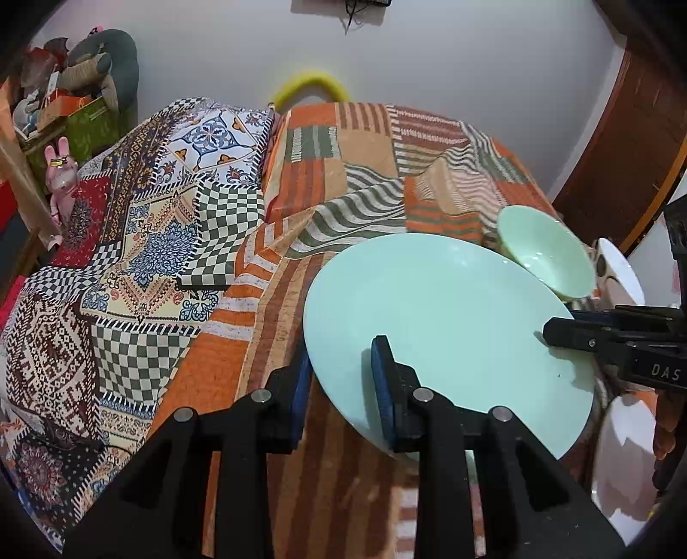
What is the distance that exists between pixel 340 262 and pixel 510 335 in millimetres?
118

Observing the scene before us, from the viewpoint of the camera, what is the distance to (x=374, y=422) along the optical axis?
0.301ft

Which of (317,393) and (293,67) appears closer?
(317,393)

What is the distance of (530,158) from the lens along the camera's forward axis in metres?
1.470

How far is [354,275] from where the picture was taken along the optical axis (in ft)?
0.500

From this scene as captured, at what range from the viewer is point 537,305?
0.151 metres

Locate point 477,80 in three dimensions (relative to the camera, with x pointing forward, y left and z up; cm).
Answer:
(100.5, -72.8, 108.5)

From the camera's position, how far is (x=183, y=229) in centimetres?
33.5

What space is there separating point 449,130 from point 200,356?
0.656 metres

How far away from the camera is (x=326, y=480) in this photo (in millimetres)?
128

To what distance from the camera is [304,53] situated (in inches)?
33.43

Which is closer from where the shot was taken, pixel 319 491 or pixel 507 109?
pixel 319 491

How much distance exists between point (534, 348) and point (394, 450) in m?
0.128

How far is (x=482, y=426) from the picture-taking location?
63 millimetres

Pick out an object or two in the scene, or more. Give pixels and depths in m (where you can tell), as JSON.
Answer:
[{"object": "patterned quilt", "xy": [142, 258], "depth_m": 0.304}, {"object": "orange striped bedspread", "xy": [275, 327], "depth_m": 0.192}, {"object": "mint-green plate", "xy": [451, 318], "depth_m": 0.148}, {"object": "mint-green bowl", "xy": [545, 258], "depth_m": 0.268}, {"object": "wooden door", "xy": [636, 142]}]

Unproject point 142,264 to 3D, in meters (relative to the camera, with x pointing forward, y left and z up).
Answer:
(0.294, 0.286, 0.020)

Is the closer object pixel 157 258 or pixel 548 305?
pixel 548 305

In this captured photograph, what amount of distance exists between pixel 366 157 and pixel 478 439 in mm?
474
